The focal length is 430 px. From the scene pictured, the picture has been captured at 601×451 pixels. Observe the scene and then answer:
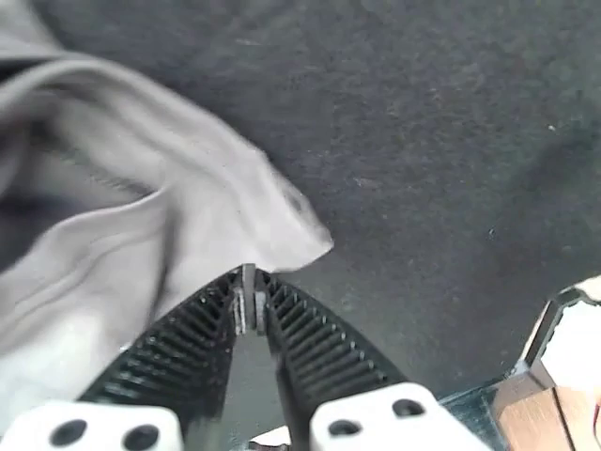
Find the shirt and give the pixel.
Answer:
[114, 264]

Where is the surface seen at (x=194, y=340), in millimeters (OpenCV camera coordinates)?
(-21, 27, 95)

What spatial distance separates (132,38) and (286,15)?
0.051 meters

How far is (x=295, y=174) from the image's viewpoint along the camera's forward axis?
164 millimetres

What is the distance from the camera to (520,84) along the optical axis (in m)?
0.145

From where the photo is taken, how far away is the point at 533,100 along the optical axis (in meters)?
0.148

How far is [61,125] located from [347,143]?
10.0cm

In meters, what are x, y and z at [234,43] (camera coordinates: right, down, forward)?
(-0.018, -0.058, 0.140)

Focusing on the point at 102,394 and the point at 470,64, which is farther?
the point at 470,64

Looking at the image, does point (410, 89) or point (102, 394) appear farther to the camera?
point (410, 89)

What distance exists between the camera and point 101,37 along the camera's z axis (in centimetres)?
13.8

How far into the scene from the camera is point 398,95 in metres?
0.147

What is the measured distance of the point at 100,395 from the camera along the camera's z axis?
0.079 m

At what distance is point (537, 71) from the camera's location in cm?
14.3

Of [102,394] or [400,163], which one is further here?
[400,163]

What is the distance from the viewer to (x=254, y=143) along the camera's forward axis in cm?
15.7

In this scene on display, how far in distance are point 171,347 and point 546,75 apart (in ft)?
0.472

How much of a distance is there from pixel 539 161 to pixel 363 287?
0.088m
